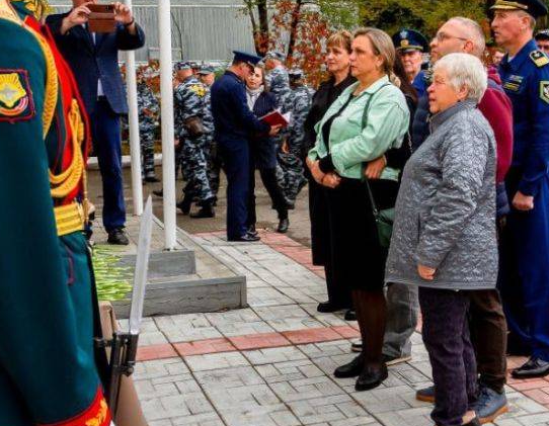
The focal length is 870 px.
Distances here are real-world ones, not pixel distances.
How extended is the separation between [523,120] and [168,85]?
9.11ft

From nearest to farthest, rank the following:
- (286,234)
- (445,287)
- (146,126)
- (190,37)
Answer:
(445,287) → (286,234) → (146,126) → (190,37)

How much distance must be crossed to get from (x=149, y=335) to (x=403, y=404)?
207 centimetres

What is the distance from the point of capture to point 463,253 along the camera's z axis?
12.7 feet

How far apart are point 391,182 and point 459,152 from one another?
1113 mm

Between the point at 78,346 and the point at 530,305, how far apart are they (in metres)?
3.89

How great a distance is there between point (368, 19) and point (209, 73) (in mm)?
11580

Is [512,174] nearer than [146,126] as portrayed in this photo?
Yes

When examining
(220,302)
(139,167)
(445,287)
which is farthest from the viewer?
(139,167)

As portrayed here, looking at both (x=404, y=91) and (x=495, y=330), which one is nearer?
(x=495, y=330)

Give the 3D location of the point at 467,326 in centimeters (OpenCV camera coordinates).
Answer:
(95, 56, 428)

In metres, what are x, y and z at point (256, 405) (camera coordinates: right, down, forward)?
(-0.09, 1.03, 4.75)

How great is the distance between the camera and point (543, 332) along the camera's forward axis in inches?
203

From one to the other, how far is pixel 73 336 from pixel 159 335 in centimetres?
444

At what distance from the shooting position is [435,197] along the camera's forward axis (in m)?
3.88

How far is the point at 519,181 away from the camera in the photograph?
5076mm

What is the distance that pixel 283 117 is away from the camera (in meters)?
9.46

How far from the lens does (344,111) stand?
499 centimetres

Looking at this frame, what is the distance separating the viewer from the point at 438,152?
391 cm

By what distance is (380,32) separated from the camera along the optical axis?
194 inches

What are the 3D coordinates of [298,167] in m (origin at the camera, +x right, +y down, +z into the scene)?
(0.32, -0.62, 11.79)

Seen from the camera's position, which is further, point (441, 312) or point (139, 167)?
point (139, 167)

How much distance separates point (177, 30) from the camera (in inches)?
840
